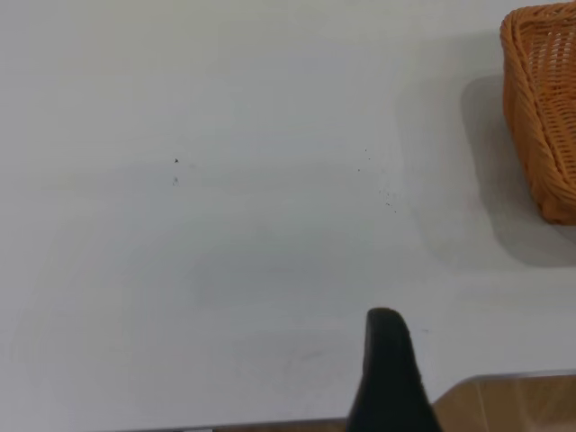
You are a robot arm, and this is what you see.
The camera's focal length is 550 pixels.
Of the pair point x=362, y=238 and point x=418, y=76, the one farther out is point x=418, y=76.
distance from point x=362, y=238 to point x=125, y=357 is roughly 21 centimetres
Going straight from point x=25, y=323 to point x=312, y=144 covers 28 centimetres.
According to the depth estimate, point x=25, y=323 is 44 centimetres from the camera.
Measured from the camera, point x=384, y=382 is 9 centimetres away.
